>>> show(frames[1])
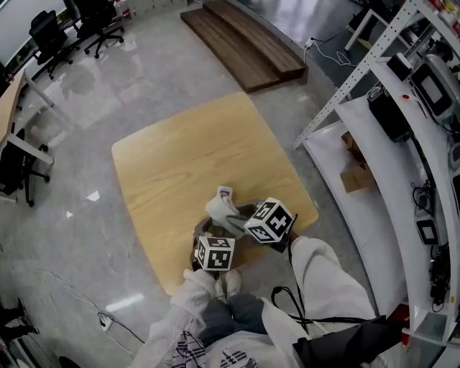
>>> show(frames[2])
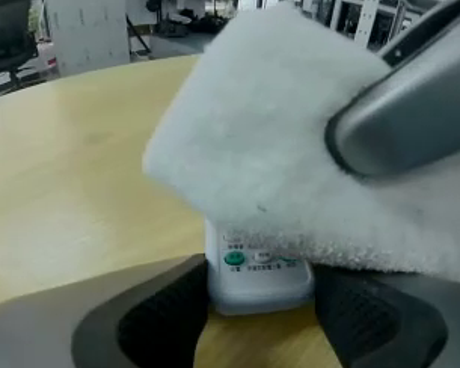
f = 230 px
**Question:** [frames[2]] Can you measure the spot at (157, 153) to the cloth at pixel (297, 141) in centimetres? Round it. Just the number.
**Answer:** 6

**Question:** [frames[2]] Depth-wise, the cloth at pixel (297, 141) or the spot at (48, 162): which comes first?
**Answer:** cloth at pixel (297, 141)

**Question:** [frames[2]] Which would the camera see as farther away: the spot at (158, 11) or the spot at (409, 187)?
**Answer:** spot at (158, 11)

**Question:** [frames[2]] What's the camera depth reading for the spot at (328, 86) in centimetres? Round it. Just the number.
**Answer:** 8

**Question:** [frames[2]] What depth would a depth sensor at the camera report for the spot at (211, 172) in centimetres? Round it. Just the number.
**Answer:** 9

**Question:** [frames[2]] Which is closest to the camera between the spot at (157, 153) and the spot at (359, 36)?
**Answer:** spot at (157, 153)

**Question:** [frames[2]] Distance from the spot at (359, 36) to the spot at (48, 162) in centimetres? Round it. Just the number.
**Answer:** 87

